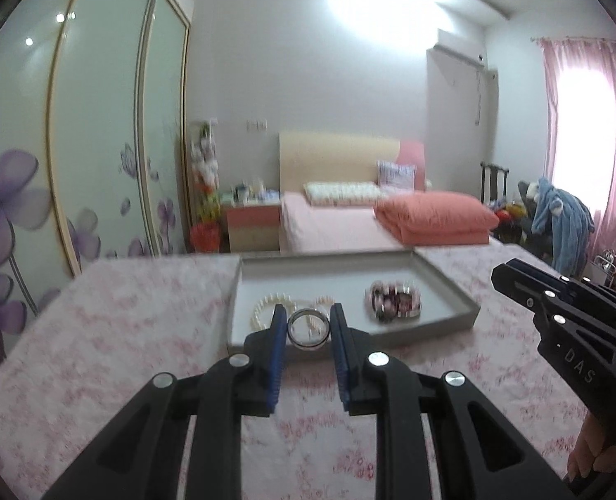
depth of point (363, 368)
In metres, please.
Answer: 0.075 m
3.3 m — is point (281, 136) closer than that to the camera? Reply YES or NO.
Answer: YES
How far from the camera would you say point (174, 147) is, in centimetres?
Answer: 176.4 cm
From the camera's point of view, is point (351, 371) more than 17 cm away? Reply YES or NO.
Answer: NO
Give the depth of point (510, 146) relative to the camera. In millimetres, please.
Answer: 2076 mm
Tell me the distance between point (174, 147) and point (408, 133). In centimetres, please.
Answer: 223.1 cm
